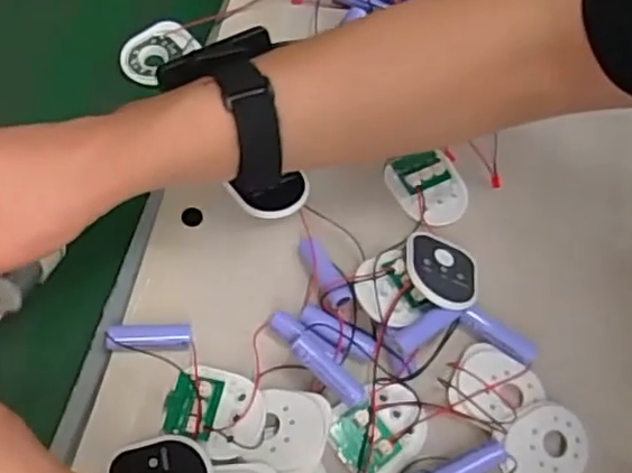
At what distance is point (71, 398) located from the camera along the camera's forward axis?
16.06 inches

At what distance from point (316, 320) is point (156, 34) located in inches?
10.19

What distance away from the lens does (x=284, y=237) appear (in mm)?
468

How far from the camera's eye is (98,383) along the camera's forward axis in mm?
412

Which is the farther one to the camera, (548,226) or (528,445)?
(548,226)

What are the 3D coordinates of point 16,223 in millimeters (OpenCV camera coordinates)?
(-141, -6, 327)

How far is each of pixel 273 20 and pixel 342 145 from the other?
21.0 cm

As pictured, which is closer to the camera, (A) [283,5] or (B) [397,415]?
(B) [397,415]

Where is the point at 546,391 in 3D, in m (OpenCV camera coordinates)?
(0.139, 0.094, 0.438)

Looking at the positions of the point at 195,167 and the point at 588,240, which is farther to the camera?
the point at 588,240

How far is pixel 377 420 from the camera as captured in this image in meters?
0.415

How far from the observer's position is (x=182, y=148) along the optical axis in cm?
35.2

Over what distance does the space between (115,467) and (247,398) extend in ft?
0.264

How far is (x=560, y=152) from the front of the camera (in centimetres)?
51.6

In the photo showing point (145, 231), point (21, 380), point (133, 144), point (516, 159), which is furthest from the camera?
point (516, 159)

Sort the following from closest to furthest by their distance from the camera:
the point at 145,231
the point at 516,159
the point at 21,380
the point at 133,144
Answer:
the point at 133,144
the point at 21,380
the point at 145,231
the point at 516,159

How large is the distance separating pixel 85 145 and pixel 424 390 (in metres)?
0.248

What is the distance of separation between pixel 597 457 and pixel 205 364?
0.775 feet

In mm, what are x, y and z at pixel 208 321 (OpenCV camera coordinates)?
(-66, 52, 435)

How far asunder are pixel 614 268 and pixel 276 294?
0.228 m

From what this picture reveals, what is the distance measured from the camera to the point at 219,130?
35.4 cm

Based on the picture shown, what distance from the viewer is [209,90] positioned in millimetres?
358

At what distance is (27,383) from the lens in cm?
41.1
